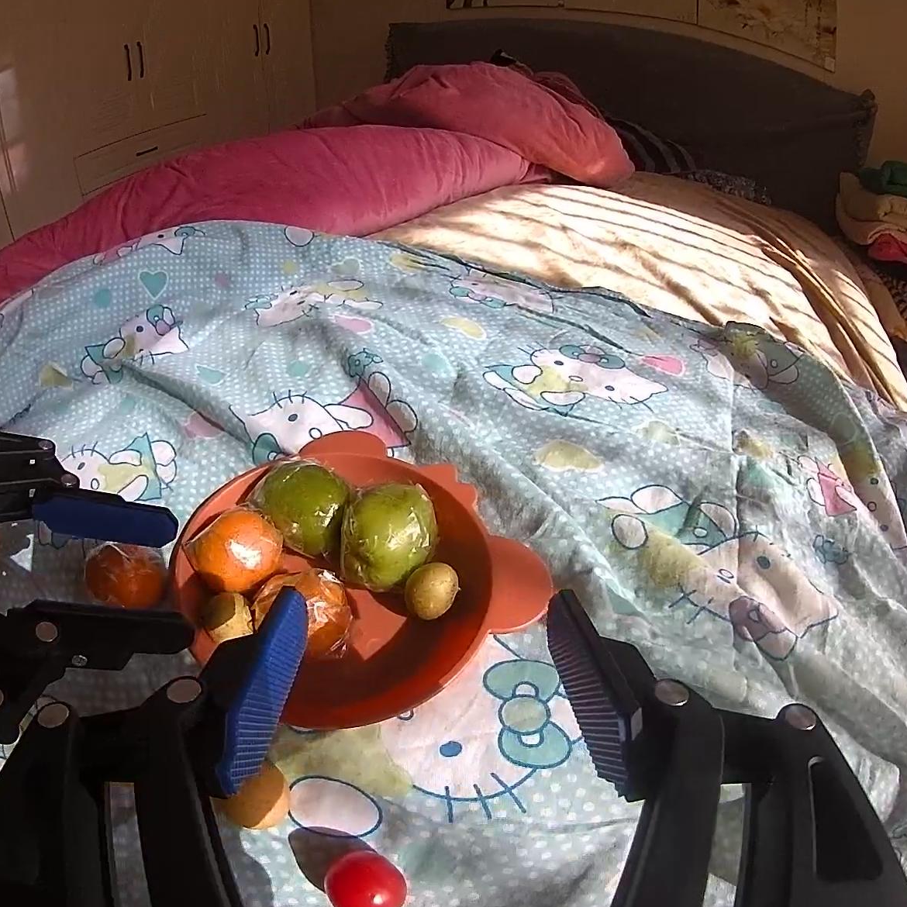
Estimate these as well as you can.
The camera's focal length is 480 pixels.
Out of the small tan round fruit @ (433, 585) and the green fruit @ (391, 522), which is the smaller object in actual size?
The small tan round fruit.
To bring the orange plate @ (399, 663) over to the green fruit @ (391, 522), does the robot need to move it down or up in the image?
Up.
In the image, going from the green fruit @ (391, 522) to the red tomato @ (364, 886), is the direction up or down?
Down.
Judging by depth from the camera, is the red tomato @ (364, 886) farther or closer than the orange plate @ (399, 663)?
Closer.
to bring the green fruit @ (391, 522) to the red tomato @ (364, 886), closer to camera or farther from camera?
Closer.
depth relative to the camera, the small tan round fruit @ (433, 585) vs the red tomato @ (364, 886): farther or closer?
Farther.
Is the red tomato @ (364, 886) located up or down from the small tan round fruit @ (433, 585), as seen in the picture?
Down.
